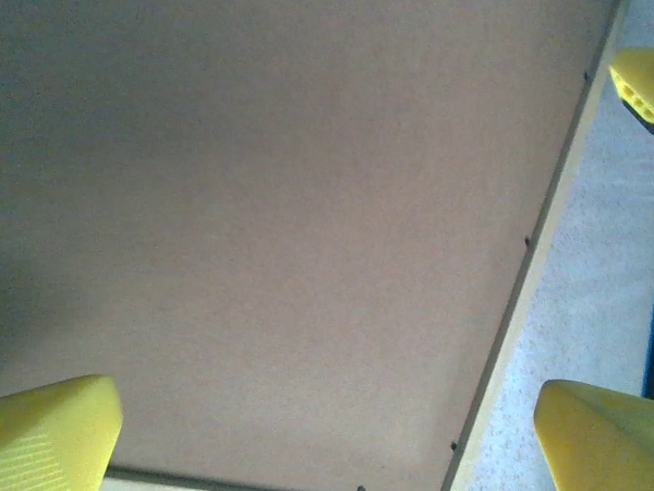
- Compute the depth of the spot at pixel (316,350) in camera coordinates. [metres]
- It's roughly 0.194 m from the lens.
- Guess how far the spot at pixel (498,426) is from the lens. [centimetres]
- Somewhere near 32.3 cm.
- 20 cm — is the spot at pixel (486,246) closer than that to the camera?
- no
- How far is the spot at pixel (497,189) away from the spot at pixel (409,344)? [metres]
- Looks like 0.121 m.
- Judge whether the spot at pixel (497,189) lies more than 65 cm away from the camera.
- no
